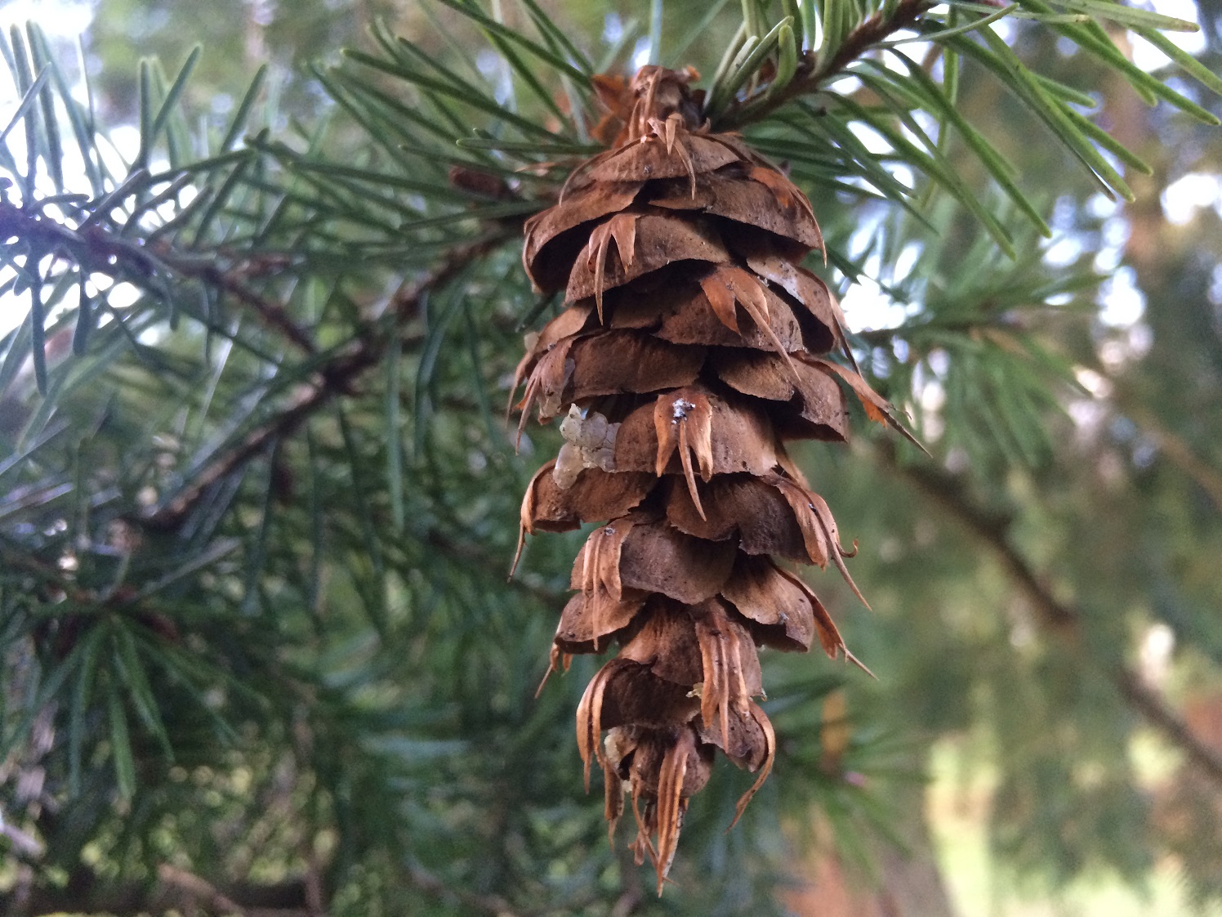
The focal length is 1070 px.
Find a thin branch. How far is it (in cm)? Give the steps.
Pixel: (319, 386)
Opposite edges: (147, 526), (502, 232)
Apparent size = sqrt((502 - 147)^2 + (526 - 232)^2) = 461 px
Real size: about 5.5 cm
Depth = focal length * real size / apparent size = 1070 * 5.5 / 461 = 12.8 cm
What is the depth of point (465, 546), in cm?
15.0
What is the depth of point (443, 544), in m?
0.148
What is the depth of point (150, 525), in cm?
13.2
